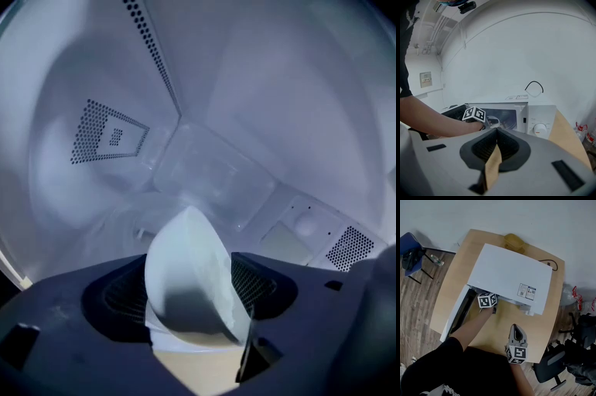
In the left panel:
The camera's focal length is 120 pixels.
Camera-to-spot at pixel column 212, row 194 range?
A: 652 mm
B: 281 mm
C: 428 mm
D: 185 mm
B

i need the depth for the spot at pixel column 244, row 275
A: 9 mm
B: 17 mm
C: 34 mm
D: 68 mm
D

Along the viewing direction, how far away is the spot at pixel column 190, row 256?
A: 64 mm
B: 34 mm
A

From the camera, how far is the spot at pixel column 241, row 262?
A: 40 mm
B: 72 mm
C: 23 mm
B

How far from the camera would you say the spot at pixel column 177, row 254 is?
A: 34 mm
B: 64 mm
B

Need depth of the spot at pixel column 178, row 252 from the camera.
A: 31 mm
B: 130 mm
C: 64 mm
C

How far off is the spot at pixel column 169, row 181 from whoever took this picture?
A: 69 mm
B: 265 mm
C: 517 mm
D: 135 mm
B

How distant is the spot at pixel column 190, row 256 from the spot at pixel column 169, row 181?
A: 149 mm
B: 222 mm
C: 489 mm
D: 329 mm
B

